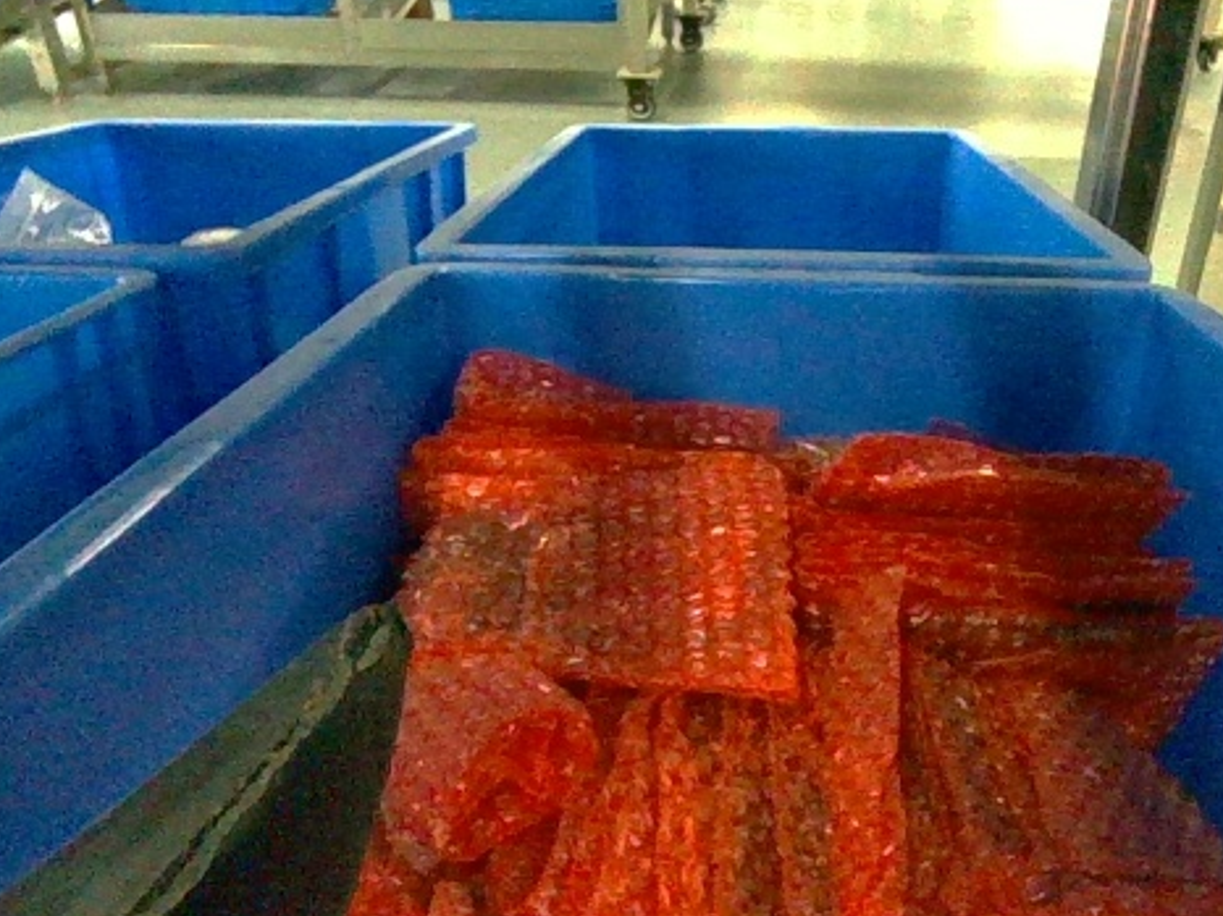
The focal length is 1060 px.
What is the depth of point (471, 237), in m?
0.543
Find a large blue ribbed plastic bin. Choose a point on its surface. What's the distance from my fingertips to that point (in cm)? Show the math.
Where the fingertips would meet: at (825, 652), depth ~ 10.1 cm
Large blue ribbed plastic bin: at (665, 198), depth ~ 92.5 cm
Ahead = object depth - fingertip depth = 92.5 - 10.1 = 82.4 cm
Right of the fingertips ~ -6.7 cm
Down from the fingertips ~ -21.2 cm
Distance = sqrt(ahead**2 + right**2 + down**2) = sqrt(82.4**2 + (-6.7)**2 + (-21.2)**2) = 85.3 cm
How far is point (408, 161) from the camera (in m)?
0.765
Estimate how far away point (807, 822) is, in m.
0.280
